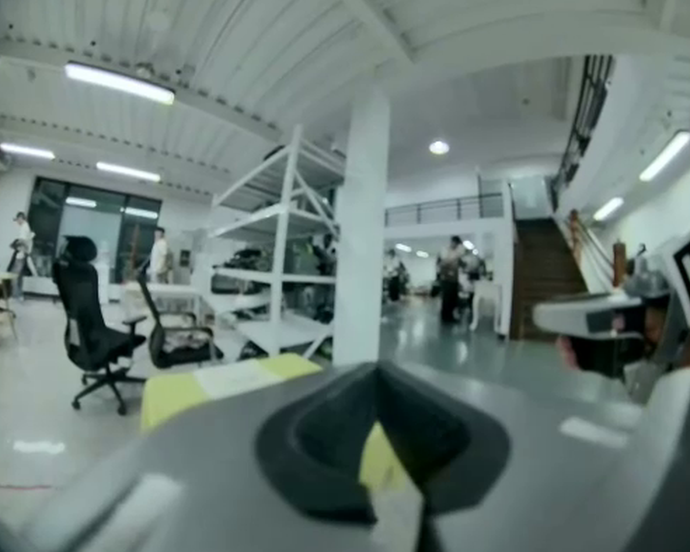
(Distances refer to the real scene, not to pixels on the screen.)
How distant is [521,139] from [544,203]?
2236 millimetres

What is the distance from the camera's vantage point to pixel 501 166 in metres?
5.329

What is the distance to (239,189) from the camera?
203.8 centimetres

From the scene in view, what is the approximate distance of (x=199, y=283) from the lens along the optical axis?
480.8 cm

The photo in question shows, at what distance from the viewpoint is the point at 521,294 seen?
2137 millimetres

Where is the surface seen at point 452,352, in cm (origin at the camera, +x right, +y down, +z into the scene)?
(114.9, 86.0, 207.1)

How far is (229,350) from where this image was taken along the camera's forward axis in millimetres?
2130

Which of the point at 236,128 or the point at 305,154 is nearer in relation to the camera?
the point at 305,154

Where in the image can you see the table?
[181,394]

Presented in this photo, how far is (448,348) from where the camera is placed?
2206 millimetres

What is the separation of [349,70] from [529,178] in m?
6.704

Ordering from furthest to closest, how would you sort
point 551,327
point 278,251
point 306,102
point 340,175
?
point 306,102
point 340,175
point 278,251
point 551,327

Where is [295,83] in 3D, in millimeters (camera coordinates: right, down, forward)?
(-573, -1929, 1659)

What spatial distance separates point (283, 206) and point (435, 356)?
195.3cm

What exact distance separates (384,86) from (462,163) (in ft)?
22.093

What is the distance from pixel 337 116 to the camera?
2.158 metres

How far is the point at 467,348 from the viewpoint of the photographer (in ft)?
7.082

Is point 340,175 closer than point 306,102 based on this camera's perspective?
Yes
